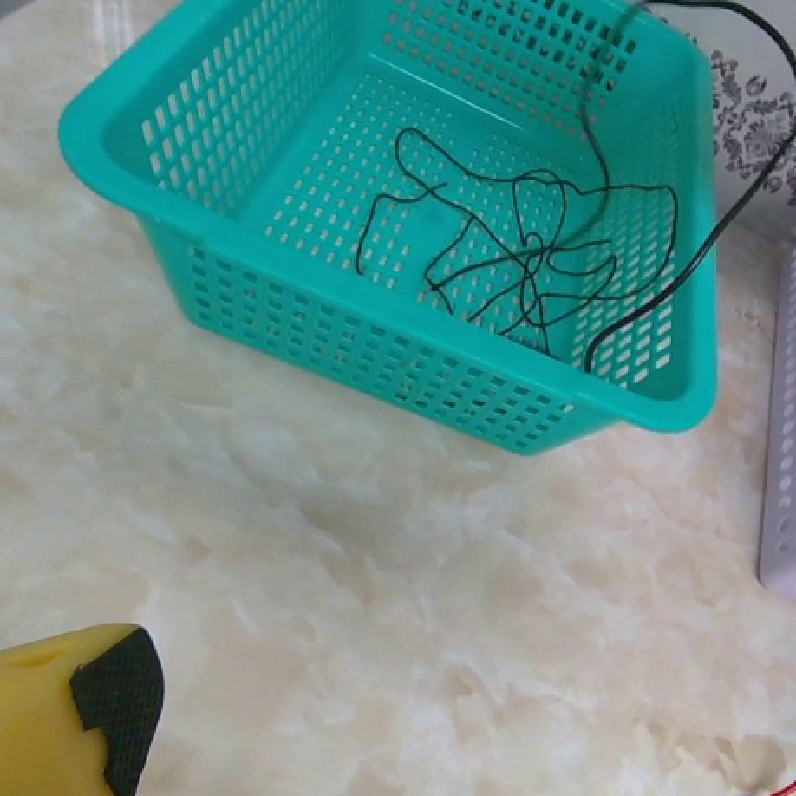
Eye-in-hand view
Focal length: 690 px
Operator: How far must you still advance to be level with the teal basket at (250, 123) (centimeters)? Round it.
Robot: ~31 centimeters
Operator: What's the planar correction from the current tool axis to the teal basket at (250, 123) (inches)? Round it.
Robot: left by 5 inches and up by 2 inches
